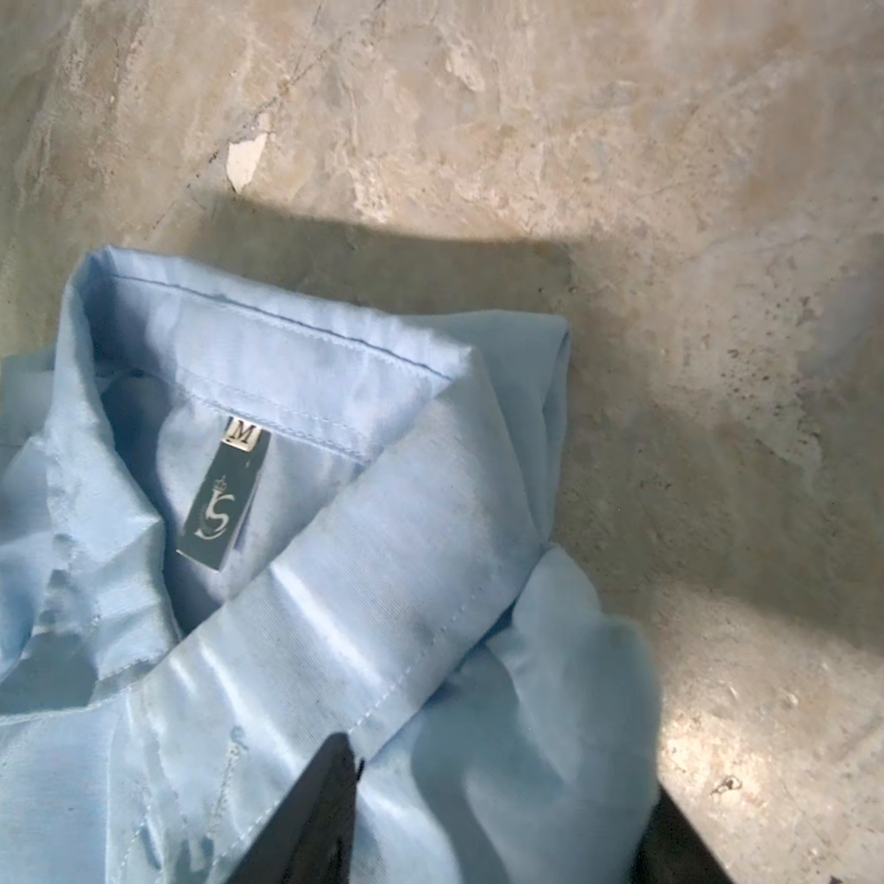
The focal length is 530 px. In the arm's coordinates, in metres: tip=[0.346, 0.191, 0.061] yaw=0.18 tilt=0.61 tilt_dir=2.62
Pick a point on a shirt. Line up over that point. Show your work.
Shirt: pixel (310, 568)
Where the gripper would land: (561, 641)
Offset right in the picture: about -0.039 m
Offset up in the picture: about 0.027 m
Picture right, in the arm's axes = (cos(yaw), sin(yaw)) = (cos(0.18), sin(0.18)) = (0.984, 0.179)
Picture up, in the arm's axes = (-sin(yaw), cos(yaw)) = (-0.179, 0.984)
Move = offset right * picture right + offset up * picture up = -0.039 * (0.984, 0.179) + 0.027 * (-0.179, 0.984) = (-0.043, 0.020) m
Target = tip + move = (0.346, 0.191) + (-0.043, 0.020) = (0.303, 0.211) m
Length of the move = sqrt((-0.043)^2 + 0.020^2) = 0.047 m
Lined up already (within 0.02 m)? 0.047 >= 0.02, so no
